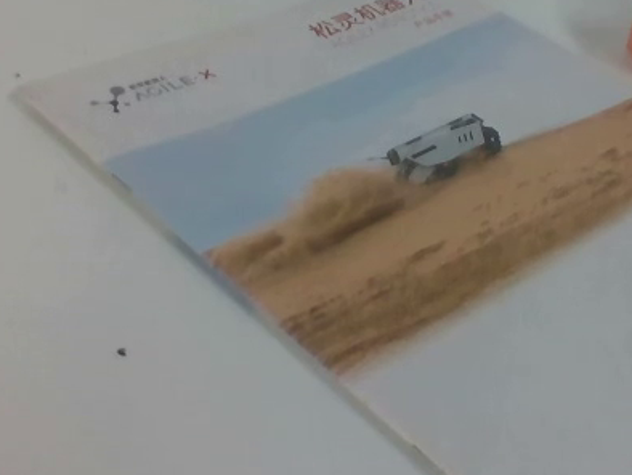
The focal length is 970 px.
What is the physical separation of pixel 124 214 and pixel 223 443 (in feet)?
0.361

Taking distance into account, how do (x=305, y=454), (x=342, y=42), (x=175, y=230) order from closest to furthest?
(x=305, y=454), (x=175, y=230), (x=342, y=42)

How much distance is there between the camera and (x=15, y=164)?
1.204 ft

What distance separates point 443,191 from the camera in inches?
14.53

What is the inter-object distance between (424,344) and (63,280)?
0.118 metres

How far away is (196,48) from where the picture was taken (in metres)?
0.443

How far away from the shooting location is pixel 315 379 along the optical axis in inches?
11.42

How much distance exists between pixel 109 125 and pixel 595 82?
0.217 metres

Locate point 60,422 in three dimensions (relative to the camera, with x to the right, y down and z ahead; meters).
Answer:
(-0.071, 0.052, 0.273)

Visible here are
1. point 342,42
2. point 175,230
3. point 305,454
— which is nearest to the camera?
point 305,454

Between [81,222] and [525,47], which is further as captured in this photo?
[525,47]

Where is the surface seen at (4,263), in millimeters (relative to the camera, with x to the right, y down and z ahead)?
(-102, 9, 323)

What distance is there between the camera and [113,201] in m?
0.353

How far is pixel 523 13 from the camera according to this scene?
49.3cm

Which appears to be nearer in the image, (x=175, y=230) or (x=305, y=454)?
(x=305, y=454)

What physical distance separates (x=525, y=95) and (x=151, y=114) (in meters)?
0.162

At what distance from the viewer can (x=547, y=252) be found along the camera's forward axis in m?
0.343

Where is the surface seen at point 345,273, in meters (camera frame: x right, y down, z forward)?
(0.010, 0.012, 0.328)

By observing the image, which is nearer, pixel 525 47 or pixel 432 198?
pixel 432 198

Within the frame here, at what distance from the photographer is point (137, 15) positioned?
46.4 cm

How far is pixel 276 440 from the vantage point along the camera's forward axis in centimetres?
27.1

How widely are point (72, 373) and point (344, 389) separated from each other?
3.13 inches

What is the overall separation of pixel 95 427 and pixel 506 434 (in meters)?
0.116
